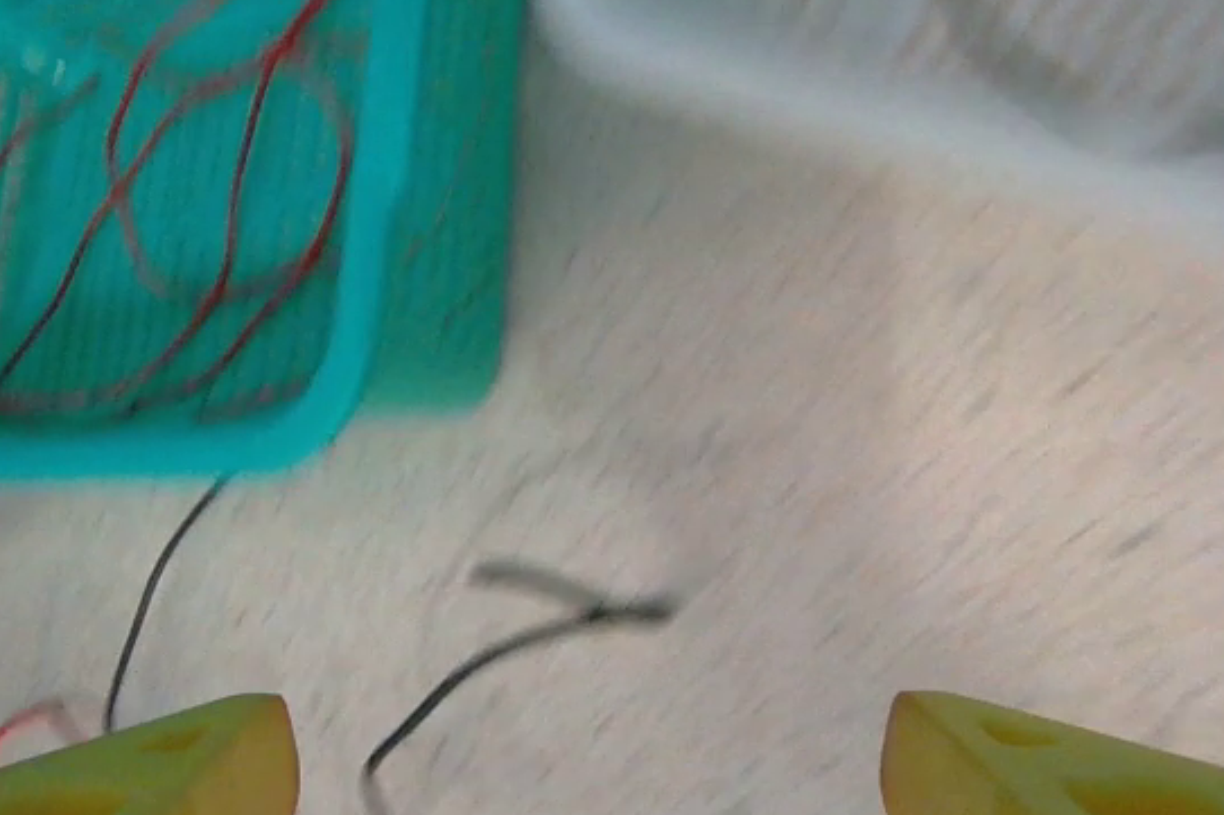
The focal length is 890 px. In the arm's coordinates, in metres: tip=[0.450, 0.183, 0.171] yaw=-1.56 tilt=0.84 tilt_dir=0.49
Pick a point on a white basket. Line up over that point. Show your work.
White basket: pixel (870, 5)
Going straight down, the gripper lands at: (866, 686)
Gap right in the image ≈ 0.023 m
Gap up in the image ≈ 0.184 m
Image right, in the arm's axes = (cos(yaw), sin(yaw)) = (cos(-1.56), sin(-1.56)) = (0.011, -1.000)
Image up, in the arm's axes = (-sin(yaw), cos(yaw)) = (1.000, 0.011)
Move = gap right · image right + gap up · image up = 0.023 · (0.011, -1.000) + 0.184 · (1.000, 0.011) = (0.184, -0.021) m
Target = tip + move = (0.450, 0.183) + (0.184, -0.021) = (0.634, 0.162) m
Length of the move = √(0.184² + (-0.021)²) = 0.185 m
Lined up before moving (within 0.02 m)? 0.185 ≥ 0.02, so no
